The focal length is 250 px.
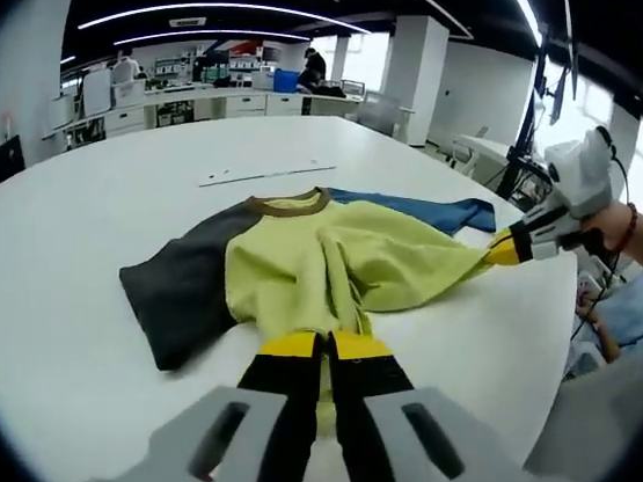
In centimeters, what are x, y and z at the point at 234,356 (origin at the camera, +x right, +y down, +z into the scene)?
(-6.9, 9.3, 17.2)

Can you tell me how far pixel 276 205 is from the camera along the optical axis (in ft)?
1.107

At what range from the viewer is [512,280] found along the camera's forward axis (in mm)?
287

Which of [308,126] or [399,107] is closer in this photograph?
[308,126]

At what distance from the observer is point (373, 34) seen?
3.926 metres

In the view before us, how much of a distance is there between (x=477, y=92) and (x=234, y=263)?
5.091 m

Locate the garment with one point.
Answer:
(334, 263)

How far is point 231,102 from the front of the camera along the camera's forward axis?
5.926 feet

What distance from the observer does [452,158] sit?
256.9 cm

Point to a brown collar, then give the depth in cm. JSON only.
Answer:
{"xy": [287, 203], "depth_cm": 35.2}

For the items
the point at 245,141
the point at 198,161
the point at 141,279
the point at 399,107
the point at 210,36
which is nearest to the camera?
the point at 141,279

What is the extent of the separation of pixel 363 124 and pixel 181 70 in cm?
521.5

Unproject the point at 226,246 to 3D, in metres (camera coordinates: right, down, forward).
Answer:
(-0.100, 0.006, 0.244)

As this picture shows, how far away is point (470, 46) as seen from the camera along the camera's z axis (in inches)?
114.32

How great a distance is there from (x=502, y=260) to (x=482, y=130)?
10.488 feet

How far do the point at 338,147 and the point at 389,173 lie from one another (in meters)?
0.186

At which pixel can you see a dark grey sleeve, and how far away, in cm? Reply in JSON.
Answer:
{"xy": [176, 292], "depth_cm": 18.7}

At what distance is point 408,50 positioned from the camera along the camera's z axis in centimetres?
307.7

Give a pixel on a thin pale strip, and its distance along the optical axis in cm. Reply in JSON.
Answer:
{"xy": [278, 174], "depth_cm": 45.2}

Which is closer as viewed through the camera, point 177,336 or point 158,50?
point 177,336

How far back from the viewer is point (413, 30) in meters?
2.814
